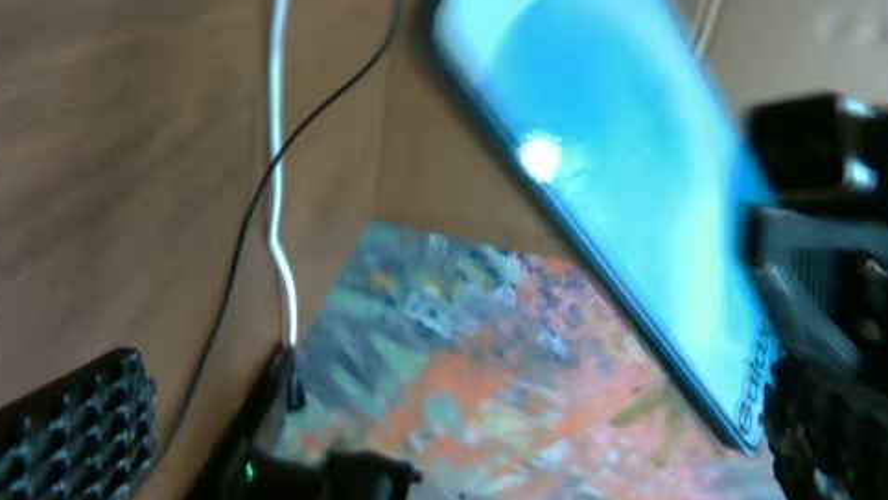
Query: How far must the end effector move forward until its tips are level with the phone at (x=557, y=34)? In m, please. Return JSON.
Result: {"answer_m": 0.051}
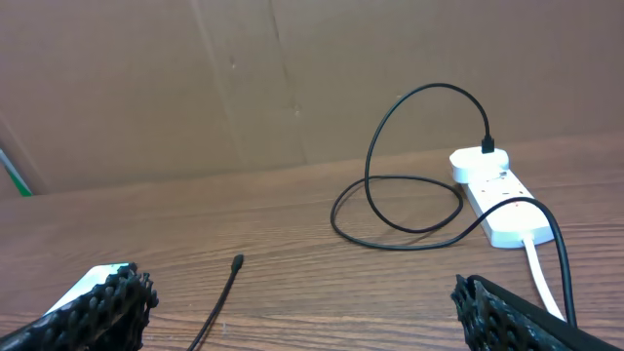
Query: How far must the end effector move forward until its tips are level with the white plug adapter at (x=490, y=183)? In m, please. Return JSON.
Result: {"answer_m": 0.289}
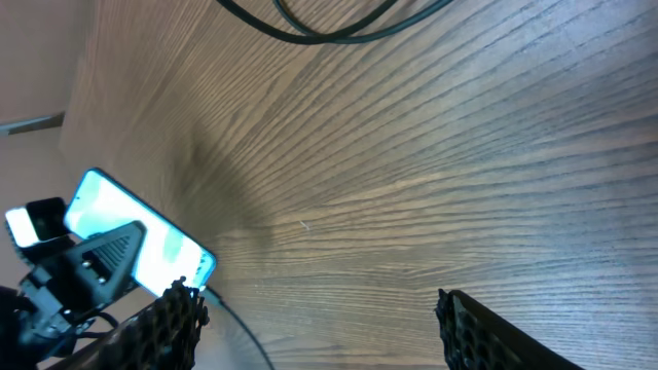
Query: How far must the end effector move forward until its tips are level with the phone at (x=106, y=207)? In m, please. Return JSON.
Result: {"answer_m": 0.206}
